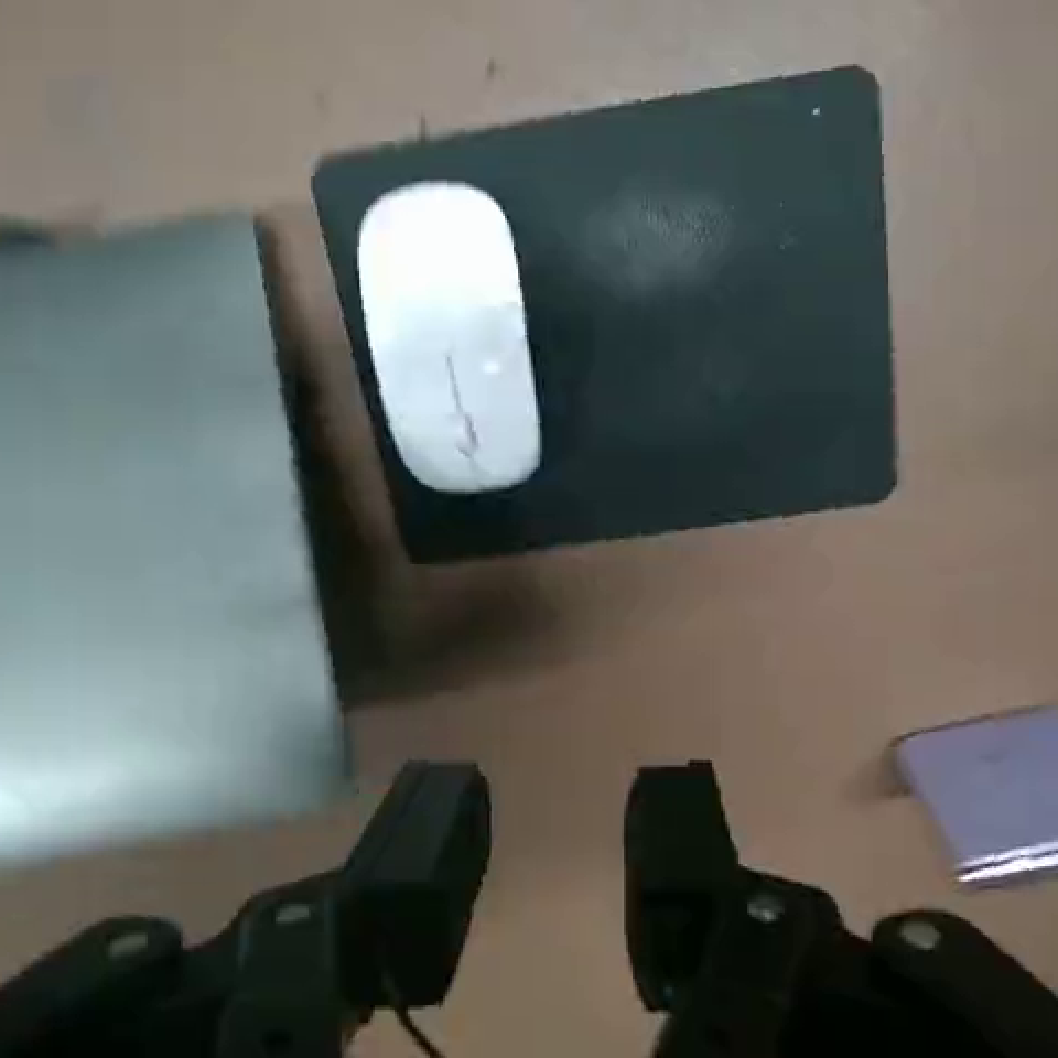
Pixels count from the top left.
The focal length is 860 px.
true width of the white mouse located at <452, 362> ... 0.056 meters.
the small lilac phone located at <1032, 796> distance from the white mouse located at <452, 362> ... 0.274 meters.
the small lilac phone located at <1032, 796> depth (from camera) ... 0.325 meters.
